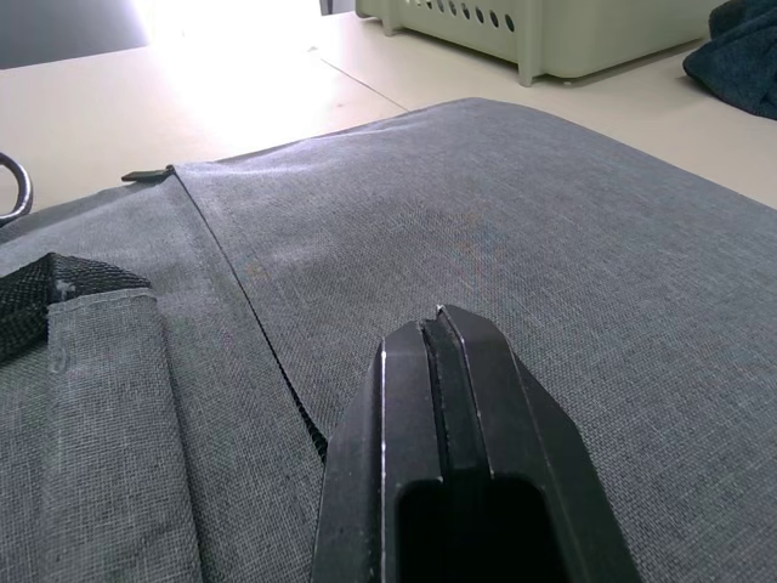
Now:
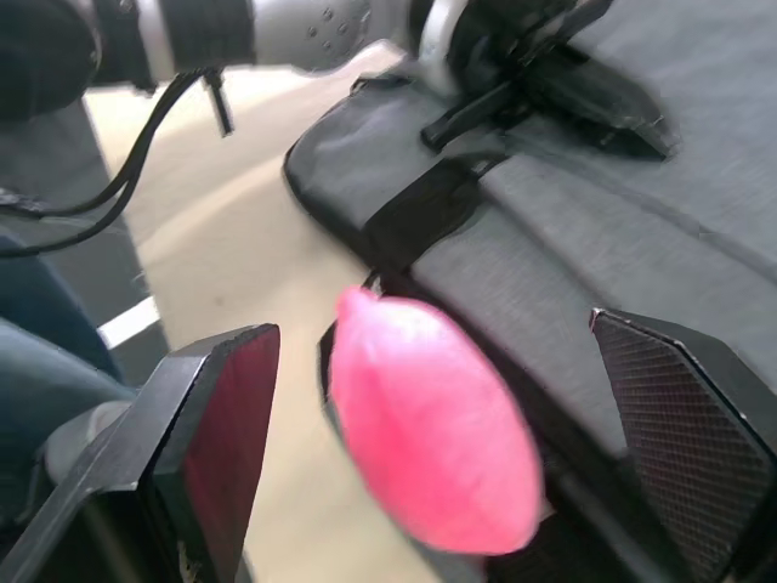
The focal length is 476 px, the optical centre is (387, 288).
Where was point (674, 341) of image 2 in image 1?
on the gripper
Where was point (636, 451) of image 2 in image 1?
on the gripper
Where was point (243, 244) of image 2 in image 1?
out of view
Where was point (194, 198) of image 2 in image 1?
out of view
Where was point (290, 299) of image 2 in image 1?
out of view
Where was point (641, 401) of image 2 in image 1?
on the gripper
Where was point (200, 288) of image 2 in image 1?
out of view
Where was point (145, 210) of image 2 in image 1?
out of view
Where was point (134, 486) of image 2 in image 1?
on the gripper
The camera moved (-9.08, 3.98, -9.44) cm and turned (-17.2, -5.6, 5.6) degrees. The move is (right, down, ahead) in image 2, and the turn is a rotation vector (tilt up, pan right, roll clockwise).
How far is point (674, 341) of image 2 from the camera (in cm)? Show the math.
In image 1: it moves with the camera, so can't triangulate
Depth ~ 7.4 cm
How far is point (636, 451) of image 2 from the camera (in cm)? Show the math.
In image 1: it moves with the camera, so can't triangulate
Depth ~ 8.6 cm
